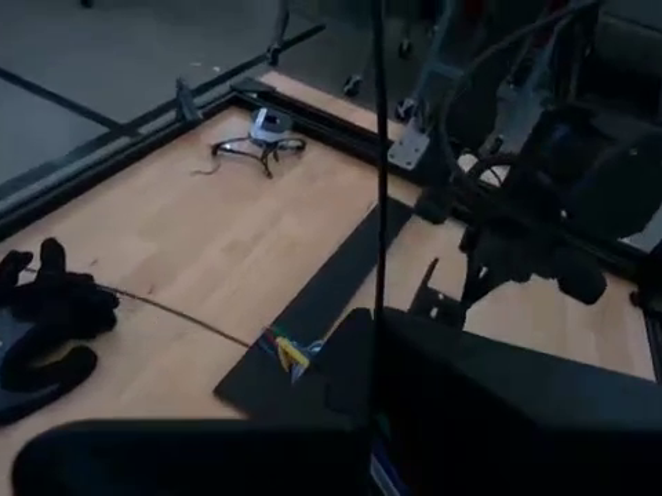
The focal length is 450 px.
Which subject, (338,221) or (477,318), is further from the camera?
(338,221)

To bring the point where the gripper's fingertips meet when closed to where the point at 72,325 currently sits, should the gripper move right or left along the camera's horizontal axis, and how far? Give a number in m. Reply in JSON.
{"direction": "left", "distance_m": 0.229}

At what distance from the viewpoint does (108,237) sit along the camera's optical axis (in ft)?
1.633

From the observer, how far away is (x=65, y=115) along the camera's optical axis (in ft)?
6.621

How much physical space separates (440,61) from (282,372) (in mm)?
2792

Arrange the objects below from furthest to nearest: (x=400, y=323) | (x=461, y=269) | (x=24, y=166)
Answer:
(x=24, y=166) > (x=461, y=269) > (x=400, y=323)

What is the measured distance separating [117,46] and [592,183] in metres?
2.934

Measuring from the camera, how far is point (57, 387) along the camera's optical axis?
355 mm

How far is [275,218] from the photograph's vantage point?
0.587 m

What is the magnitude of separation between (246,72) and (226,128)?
224.4cm

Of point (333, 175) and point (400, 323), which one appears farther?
point (333, 175)

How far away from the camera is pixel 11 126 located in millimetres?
1872

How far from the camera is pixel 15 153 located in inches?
69.32

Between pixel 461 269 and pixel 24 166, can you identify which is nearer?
pixel 461 269

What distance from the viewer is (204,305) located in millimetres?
461

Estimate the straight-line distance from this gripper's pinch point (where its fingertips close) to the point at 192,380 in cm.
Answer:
33.6

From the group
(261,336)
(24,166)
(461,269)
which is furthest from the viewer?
(24,166)

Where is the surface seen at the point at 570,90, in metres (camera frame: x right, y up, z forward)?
(0.183, 0.121, 0.338)

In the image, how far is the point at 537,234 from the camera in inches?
13.98

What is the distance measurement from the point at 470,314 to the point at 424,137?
1.226 feet

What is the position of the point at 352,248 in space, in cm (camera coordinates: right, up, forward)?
(2.7, -0.1, 56.9)

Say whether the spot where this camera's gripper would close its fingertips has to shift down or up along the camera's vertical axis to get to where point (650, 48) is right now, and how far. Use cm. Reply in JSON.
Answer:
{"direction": "up", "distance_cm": 16.8}

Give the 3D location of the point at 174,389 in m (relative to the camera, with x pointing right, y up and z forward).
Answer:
(-0.137, -0.124, 0.391)

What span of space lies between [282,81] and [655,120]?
67.7cm

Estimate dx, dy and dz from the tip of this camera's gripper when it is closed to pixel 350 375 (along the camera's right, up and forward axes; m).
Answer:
(-0.008, 0.000, -0.039)

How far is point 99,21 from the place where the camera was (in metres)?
2.788

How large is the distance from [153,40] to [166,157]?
2599mm
